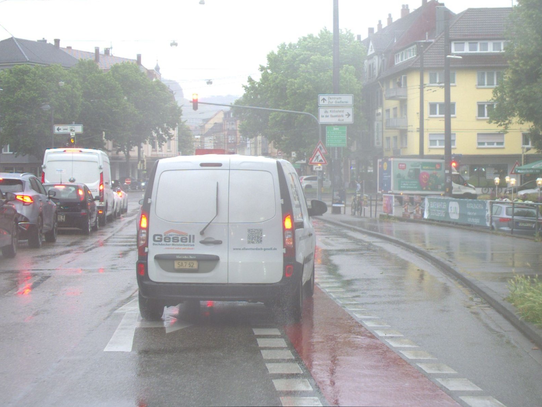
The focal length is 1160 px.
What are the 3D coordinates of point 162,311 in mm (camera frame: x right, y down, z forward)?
(-1124, 1111, 12001)

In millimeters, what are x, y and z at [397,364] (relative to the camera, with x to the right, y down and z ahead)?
(1079, 1361, 9897)

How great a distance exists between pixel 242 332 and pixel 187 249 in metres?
0.99

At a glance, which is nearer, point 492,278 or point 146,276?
point 146,276

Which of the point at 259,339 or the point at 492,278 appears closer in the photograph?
the point at 259,339

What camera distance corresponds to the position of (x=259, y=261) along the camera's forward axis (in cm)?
1157

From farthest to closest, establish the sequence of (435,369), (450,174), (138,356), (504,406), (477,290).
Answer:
(450,174)
(477,290)
(138,356)
(435,369)
(504,406)

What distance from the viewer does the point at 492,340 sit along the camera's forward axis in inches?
448

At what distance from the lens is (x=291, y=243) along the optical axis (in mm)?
11542

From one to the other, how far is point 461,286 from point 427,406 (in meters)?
9.49

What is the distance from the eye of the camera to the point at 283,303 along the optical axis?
11574mm

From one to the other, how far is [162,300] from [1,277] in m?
6.83

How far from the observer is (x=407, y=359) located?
32.8ft

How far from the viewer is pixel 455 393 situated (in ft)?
27.9

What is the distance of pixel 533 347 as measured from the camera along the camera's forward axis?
1110cm

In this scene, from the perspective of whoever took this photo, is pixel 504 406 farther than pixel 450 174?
No

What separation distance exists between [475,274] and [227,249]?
25.0 feet

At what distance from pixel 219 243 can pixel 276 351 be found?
1.31 meters

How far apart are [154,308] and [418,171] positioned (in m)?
63.9

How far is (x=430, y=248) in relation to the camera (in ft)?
82.1

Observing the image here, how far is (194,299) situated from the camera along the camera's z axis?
11.6 m

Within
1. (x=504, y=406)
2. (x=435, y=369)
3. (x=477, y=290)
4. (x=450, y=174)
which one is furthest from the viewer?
(x=450, y=174)

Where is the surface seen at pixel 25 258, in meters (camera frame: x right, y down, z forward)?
(-4.65, 1.03, 22.09)
